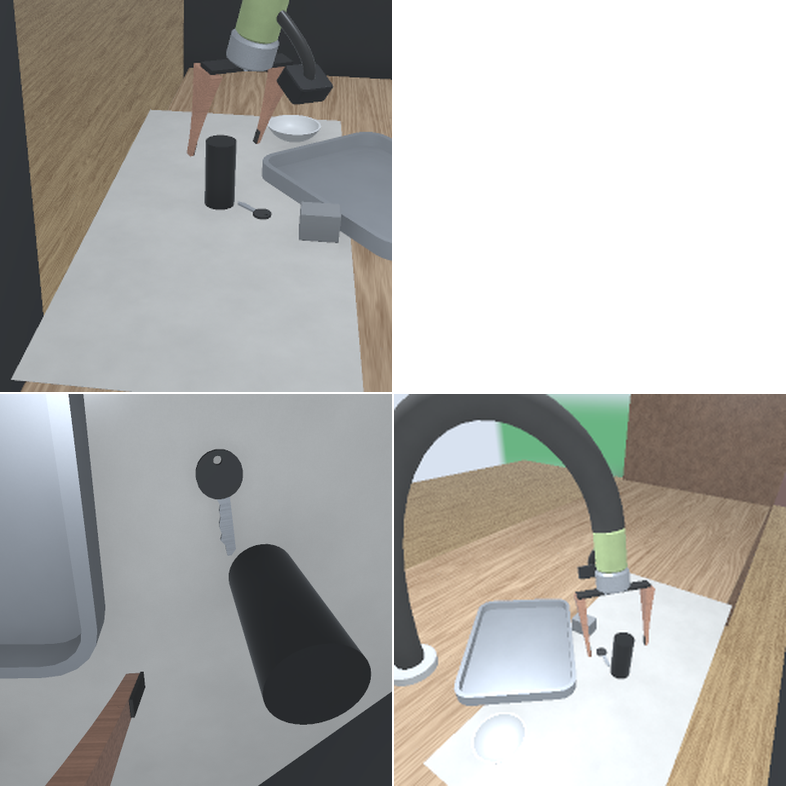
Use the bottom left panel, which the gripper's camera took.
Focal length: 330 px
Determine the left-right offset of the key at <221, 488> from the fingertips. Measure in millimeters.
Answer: Left: 18 mm.
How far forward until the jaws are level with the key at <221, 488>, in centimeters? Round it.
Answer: Roughly 5 cm.
